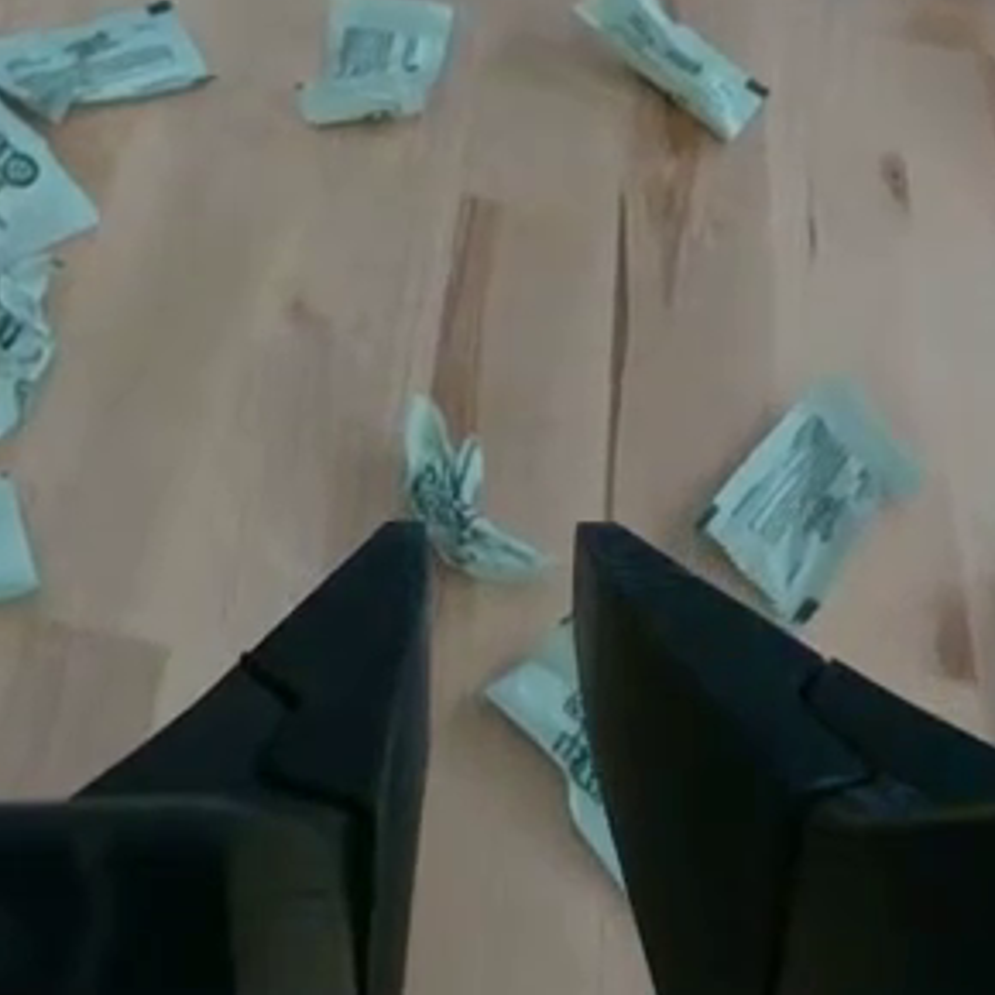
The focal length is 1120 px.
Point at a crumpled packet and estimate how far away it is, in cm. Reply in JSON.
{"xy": [461, 499], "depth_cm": 24.6}
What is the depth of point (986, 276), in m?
0.314
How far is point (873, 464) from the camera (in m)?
0.265
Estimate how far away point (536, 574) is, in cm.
24.3
